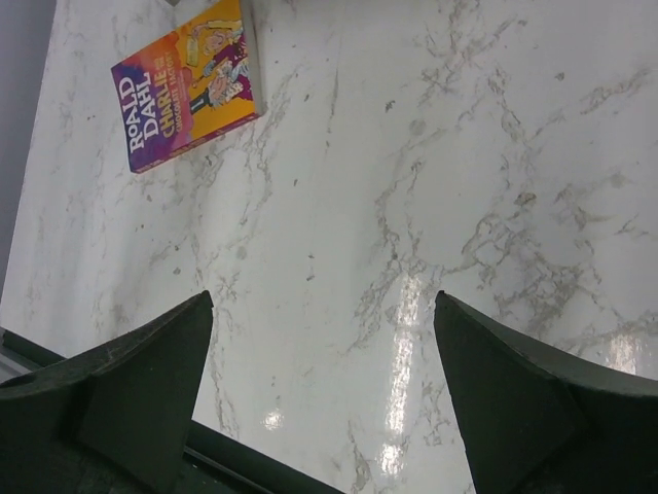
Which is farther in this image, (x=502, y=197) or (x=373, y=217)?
(x=373, y=217)

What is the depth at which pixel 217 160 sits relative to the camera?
417 millimetres

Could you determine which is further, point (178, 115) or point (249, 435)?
point (178, 115)

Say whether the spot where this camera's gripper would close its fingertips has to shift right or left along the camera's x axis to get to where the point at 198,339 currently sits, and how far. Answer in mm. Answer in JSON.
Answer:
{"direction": "left", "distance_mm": 41}

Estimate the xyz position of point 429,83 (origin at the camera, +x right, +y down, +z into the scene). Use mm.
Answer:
(78, -125, 305)

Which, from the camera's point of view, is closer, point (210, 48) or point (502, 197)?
point (502, 197)

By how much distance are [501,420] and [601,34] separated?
0.879 feet

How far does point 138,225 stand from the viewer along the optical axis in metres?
0.475

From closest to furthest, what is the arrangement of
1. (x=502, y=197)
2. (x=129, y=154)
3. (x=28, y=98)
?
(x=502, y=197)
(x=129, y=154)
(x=28, y=98)

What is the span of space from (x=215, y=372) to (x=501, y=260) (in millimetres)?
276

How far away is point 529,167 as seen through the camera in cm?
26.1

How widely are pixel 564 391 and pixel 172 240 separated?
0.429 meters

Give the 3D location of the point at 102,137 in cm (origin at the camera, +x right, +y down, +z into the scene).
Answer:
(-30.6, -15.0, 54.2)

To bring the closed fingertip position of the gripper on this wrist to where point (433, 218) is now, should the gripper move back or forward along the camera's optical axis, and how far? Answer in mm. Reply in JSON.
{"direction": "forward", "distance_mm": 142}

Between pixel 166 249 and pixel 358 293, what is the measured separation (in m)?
0.242

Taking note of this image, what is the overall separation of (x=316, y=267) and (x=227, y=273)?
102 millimetres

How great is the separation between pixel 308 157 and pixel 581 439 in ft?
1.041

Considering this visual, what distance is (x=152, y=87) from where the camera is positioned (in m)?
0.452

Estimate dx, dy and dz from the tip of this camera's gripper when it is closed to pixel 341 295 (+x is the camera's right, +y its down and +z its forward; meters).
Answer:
(0.014, 0.018, 0.173)

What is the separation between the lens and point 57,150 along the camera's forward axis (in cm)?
60.5

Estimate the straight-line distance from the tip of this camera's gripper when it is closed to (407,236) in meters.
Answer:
0.165

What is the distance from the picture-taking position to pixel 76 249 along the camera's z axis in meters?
0.541

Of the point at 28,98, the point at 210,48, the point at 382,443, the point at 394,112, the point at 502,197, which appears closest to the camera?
the point at 502,197

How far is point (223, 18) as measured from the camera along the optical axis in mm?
400

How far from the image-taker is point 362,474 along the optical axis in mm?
296

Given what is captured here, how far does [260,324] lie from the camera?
362mm

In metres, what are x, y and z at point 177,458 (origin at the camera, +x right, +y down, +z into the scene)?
(-0.043, 0.061, 0.115)
